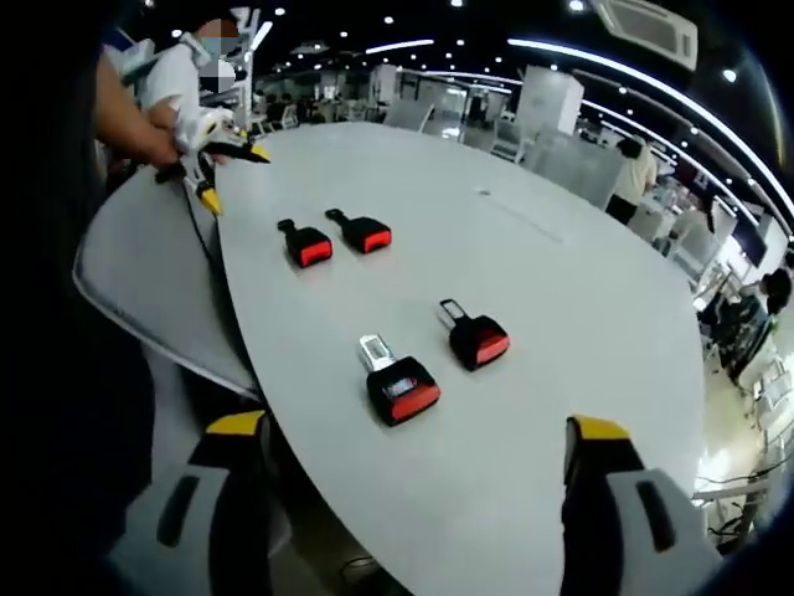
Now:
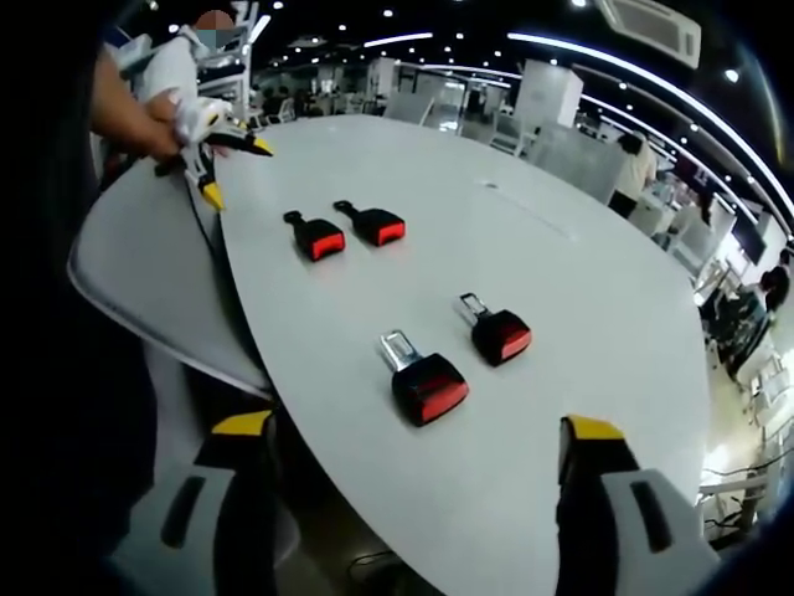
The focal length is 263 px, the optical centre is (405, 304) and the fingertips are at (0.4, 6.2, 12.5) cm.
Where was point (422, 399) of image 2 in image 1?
[392, 400]
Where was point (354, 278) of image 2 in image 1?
[340, 285]
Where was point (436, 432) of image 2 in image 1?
[407, 433]
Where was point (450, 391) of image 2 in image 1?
[421, 393]
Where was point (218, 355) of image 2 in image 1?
[212, 358]
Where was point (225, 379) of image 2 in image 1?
[218, 381]
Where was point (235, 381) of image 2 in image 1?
[227, 383]
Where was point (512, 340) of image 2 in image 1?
[489, 345]
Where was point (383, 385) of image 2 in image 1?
[361, 387]
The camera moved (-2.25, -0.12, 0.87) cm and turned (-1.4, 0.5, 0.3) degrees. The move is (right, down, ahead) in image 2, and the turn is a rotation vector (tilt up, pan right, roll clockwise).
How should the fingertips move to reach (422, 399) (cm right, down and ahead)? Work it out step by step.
Match in image 1: (392, 400)
Lens distortion: small
With the camera's turn undone = (392, 400) rotated by (1.4, -0.5, -0.3) degrees = (390, 393)
Disparity in x = 390 - 422 = -32 px
Pixels from centre = 390 - 405 = -15 px
Depth = (focal length * move right - pixels from centre * move ahead) / disparity = (263 * (-2.25) - (-15) * 0.87) / (-32) = (-591.75 - (-13.05)) / (-32) = -578.7 / (-32) = 18.1 cm
Right of the camera ≈ 1.2 cm
Down from the camera ≈ 6.8 cm
From the fingertips = (right, down, depth) - fingertips = (1.2, 6.8, 18.1) - (0.4, 6.2, 12.5) = (0.8, 0.6, 5.6) cm
Between the fingers? no
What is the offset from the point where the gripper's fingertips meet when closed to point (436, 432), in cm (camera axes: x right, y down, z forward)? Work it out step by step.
Match in image 1: (407, 433)
Lens distortion: too large to triangulate
Estimated depth ≈ 18.8 cm
Right of the camera ≈ 2.4 cm
Down from the camera ≈ 10.0 cm
From the fingertips = (right, down, depth) - fingertips = (2.4, 10.0, 18.8) - (0.4, 6.2, 12.5) = (2.0, 3.8, 6.3) cm
Between the fingers? no
